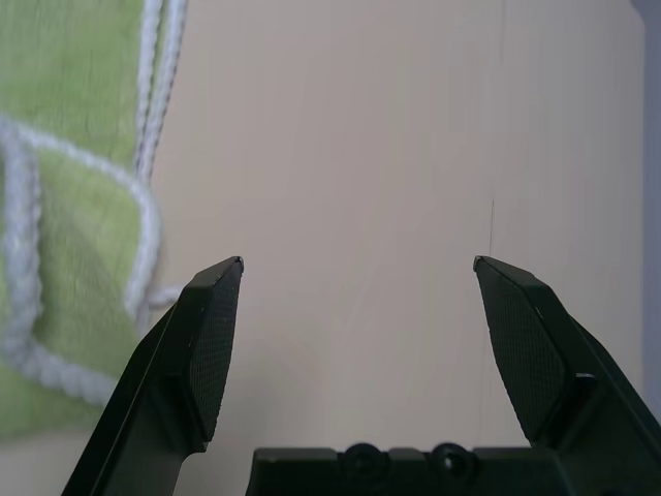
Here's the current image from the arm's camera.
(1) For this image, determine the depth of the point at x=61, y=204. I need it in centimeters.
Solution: 18.5 cm
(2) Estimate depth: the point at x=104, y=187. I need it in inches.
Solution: 7.6 in
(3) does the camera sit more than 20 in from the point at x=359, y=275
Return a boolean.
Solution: false
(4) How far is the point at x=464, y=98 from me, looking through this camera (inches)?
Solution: 13.7 in
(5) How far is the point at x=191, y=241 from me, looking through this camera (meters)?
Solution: 0.229 m
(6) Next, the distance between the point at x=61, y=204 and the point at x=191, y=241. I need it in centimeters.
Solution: 6.6 cm
